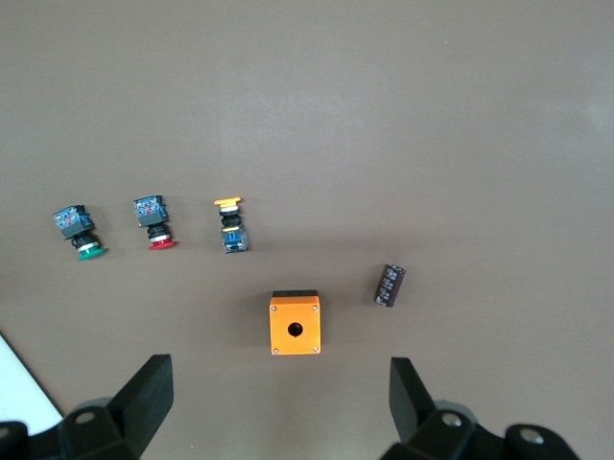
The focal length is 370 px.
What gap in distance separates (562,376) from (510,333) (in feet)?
0.418

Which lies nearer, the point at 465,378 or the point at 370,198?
the point at 370,198

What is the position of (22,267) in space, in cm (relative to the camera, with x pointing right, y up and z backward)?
(-44.7, -5.7, -57.3)

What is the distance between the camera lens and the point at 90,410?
11.2 cm

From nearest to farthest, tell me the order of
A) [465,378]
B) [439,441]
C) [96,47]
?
[439,441] → [96,47] → [465,378]

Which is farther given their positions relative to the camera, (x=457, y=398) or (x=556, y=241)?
(x=457, y=398)

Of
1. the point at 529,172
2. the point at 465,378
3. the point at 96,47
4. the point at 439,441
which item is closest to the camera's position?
the point at 439,441

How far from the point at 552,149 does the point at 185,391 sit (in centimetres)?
70.0

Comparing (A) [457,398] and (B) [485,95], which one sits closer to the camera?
(B) [485,95]

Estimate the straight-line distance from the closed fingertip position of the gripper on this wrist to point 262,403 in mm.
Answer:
520

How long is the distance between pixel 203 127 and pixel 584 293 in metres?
0.660

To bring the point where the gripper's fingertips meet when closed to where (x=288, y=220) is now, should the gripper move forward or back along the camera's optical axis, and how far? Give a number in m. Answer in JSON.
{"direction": "forward", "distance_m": 0.406}

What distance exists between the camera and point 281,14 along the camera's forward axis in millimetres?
518

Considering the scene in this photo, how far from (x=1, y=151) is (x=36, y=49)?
0.158 meters

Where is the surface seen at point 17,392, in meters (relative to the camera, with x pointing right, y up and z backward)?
(-0.468, -0.259, -0.591)

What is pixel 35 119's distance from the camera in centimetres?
53.5

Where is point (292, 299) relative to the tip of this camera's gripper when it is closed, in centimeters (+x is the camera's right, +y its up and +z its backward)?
(-1.5, -4.2, -39.2)

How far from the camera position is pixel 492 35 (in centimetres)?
53.0

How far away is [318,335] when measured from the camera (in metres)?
0.540

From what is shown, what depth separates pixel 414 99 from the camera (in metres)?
0.543

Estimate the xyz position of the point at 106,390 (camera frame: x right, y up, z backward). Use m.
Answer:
(-0.339, -0.265, -0.612)

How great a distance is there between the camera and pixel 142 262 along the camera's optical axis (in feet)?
1.891

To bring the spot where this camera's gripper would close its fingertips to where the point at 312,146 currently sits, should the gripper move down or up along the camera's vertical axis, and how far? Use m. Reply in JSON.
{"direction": "up", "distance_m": 0.186}

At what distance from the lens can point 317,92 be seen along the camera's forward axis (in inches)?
21.17

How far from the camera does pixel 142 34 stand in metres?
0.518

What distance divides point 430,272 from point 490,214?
0.130 m

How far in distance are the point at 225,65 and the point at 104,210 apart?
284 mm
